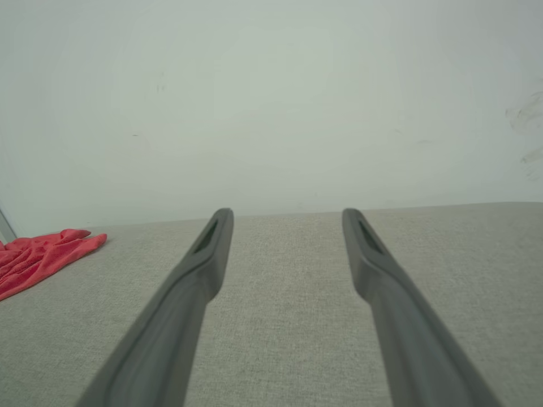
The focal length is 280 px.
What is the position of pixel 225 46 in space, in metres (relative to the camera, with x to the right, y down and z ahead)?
(-0.093, -0.322, 0.561)

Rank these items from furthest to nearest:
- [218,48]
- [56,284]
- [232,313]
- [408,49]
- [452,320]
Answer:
1. [218,48]
2. [408,49]
3. [56,284]
4. [232,313]
5. [452,320]

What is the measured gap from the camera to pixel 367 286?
3.14 inches

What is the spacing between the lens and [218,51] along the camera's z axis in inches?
22.38

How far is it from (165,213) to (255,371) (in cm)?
61.7

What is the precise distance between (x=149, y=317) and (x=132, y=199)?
792mm

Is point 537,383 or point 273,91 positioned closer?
point 537,383

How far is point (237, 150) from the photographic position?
64.8 cm

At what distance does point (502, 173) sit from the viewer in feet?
1.76

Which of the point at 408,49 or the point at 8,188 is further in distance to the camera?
the point at 8,188

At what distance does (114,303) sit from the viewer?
13.42 inches

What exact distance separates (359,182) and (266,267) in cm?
35.7

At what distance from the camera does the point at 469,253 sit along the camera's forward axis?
1.030ft

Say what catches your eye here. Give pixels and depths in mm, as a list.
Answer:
- garment [9, 266]: 439 mm

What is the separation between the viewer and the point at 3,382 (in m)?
0.27

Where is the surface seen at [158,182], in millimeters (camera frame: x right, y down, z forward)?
(-294, -55, 733)

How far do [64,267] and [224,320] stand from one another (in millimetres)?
330

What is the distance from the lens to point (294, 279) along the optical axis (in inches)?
12.64
